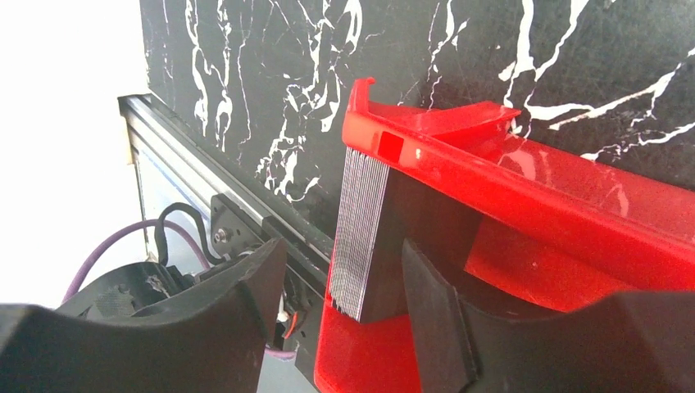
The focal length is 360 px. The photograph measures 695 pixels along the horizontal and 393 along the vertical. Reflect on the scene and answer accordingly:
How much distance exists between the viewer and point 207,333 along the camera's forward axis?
0.063 m

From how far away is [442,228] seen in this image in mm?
154

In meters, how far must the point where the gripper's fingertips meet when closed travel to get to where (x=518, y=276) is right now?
0.081

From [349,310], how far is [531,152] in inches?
4.03

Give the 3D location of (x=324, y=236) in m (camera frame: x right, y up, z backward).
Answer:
(-0.017, -0.026, -0.254)

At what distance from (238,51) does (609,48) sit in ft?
0.739

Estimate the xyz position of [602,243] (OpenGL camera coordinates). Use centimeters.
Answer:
(5.0, -0.8, -6.9)

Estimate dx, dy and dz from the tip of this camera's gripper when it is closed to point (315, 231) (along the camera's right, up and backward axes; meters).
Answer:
(-0.022, -0.004, -0.112)

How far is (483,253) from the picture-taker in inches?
6.63

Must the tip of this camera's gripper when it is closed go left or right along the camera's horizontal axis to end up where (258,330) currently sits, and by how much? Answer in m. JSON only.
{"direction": "left", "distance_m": 0.023}

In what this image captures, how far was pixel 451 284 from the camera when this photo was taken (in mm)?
91

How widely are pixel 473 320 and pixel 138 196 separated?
571mm

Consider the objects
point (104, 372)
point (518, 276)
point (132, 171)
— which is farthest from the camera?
point (132, 171)

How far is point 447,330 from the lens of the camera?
8.2 cm

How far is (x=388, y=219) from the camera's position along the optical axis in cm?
13.8

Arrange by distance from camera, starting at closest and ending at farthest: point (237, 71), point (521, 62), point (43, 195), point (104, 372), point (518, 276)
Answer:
point (104, 372) < point (521, 62) < point (518, 276) < point (237, 71) < point (43, 195)

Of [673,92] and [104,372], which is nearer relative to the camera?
[104,372]

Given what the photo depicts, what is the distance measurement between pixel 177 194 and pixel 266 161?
0.206 m

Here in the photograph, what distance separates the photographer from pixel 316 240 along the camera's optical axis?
0.267 metres

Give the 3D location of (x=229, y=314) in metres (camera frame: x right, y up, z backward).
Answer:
(-0.026, -0.025, -0.077)

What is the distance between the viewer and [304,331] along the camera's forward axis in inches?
11.77

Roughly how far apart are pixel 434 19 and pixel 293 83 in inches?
4.05

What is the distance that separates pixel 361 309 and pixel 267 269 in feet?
0.210

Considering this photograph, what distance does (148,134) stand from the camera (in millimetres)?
431

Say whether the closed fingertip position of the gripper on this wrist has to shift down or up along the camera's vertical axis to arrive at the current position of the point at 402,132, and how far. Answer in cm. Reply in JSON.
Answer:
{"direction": "up", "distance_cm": 3.7}

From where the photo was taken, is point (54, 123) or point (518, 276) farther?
point (54, 123)

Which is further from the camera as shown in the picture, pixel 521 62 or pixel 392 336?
pixel 392 336
